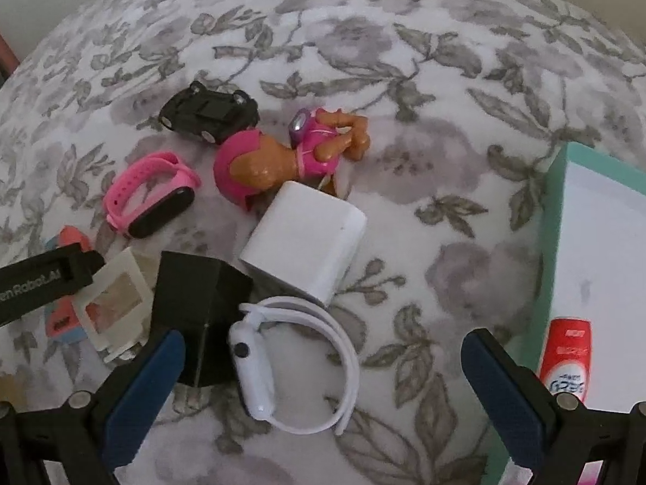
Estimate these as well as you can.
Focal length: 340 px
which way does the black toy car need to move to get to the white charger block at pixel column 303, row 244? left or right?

right

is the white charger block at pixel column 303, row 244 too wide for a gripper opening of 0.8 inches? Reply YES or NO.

YES

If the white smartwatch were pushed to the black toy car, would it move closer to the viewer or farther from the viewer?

farther

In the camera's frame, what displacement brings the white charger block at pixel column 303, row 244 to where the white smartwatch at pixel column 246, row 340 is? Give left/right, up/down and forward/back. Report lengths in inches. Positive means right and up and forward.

[-0.8, -1.4, -0.7]

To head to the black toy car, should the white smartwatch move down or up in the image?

up

